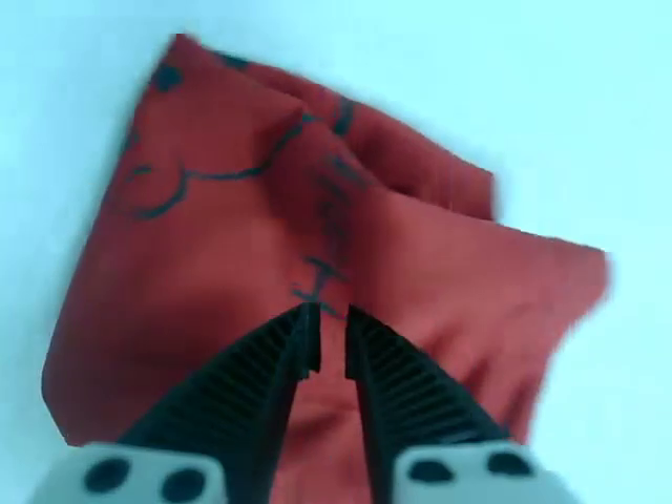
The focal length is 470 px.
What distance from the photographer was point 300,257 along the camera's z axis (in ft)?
0.579

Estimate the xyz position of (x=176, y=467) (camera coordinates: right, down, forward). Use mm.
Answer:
(-26, 33, 73)

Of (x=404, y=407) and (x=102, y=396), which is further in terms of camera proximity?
(x=102, y=396)

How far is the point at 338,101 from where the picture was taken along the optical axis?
0.173m

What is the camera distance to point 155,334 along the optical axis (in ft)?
0.558

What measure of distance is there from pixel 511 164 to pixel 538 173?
0.034ft

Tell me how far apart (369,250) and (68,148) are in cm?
11.4

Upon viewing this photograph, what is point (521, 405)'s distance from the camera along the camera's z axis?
0.184 m

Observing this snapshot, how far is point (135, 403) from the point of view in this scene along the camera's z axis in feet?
0.563

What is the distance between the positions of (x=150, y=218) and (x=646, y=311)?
0.188 metres

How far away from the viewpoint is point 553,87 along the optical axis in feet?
0.578

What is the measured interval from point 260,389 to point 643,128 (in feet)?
0.553

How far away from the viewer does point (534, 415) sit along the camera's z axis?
0.602ft

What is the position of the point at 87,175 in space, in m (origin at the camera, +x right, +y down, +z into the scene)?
(-0.094, -0.028, 0.172)

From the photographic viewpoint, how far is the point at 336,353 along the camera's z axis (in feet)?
0.575

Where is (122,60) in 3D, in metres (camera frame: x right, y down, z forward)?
(-0.081, -0.069, 0.171)

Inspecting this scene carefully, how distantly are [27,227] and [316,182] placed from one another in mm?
106

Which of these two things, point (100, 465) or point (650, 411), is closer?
point (100, 465)

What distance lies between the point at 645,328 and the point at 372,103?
13.4 cm

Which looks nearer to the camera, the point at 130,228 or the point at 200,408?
the point at 200,408

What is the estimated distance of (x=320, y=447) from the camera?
0.180 metres
